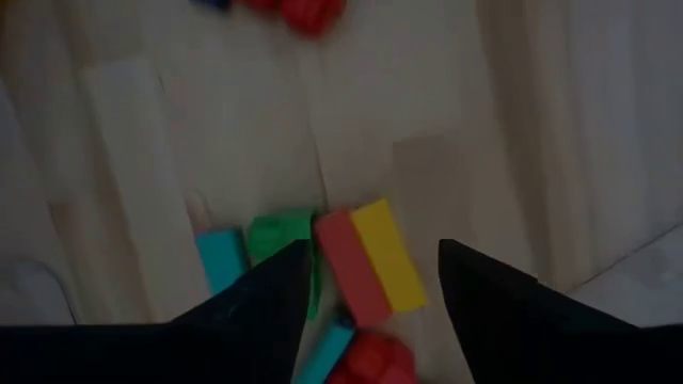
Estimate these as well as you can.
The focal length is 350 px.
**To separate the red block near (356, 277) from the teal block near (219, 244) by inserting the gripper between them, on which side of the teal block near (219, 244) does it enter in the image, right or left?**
right

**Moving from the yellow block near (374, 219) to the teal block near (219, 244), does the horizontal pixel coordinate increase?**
no

